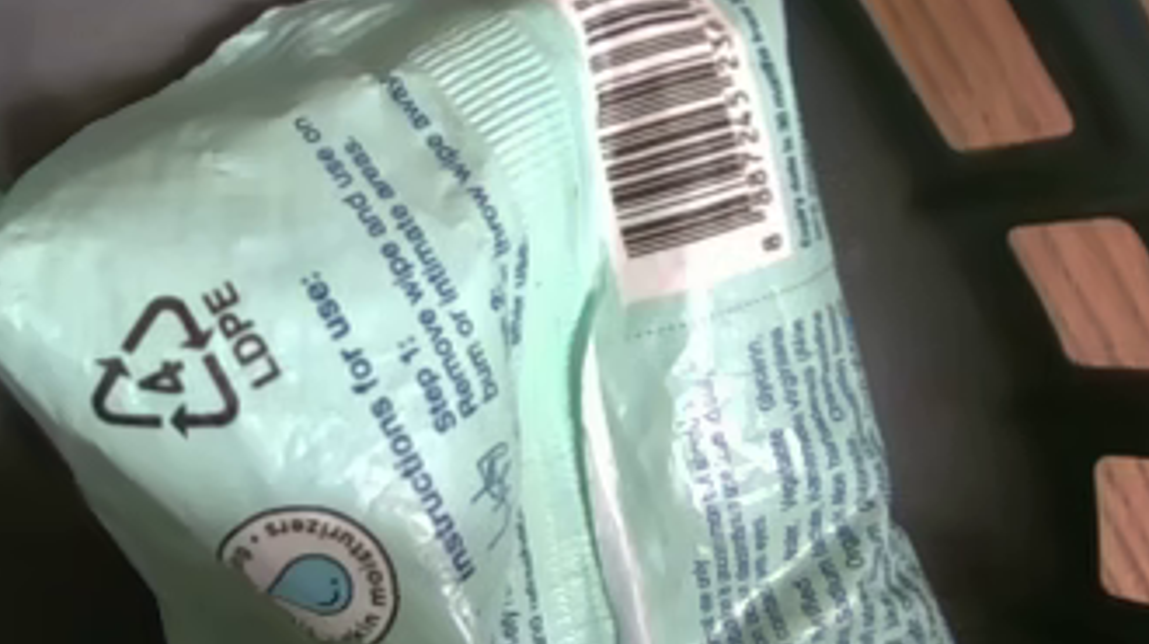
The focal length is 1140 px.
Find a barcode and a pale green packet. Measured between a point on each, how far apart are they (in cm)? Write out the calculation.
Barcode: pixel (691, 175), depth ≈ 9.6 cm
Pale green packet: pixel (395, 308), depth ≈ 8.2 cm
Offset in the image plane ≈ 2.8 cm
Depth offset = 9.6 - 8.2 = 1.4 cm
Straight-line distance = √(offset in the image plane² + depth offset²) = √(2.8² + 1.4²) = 3.1 cm
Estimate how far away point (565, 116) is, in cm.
9.3
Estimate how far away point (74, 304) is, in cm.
7.6
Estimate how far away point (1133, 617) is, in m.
0.121
